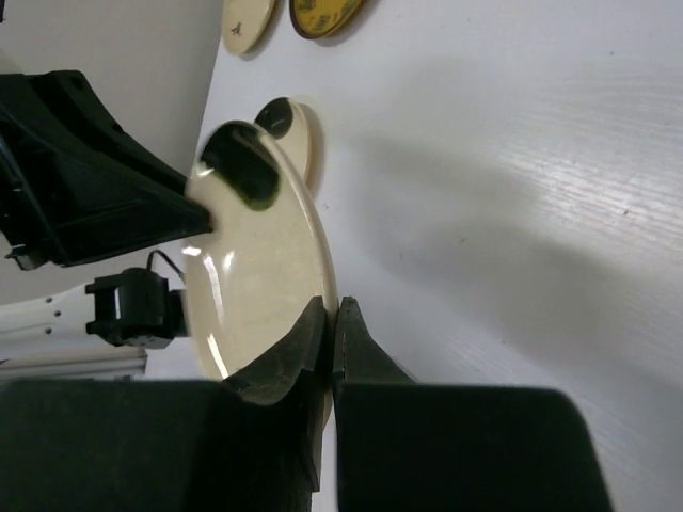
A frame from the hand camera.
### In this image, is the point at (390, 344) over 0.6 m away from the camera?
No.

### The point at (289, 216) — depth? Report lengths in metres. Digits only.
0.173

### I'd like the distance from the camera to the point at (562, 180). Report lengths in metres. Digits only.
0.242

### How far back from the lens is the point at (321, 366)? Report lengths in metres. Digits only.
0.085

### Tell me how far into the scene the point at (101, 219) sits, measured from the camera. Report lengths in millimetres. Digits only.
223

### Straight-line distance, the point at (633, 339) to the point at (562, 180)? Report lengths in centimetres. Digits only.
9.4

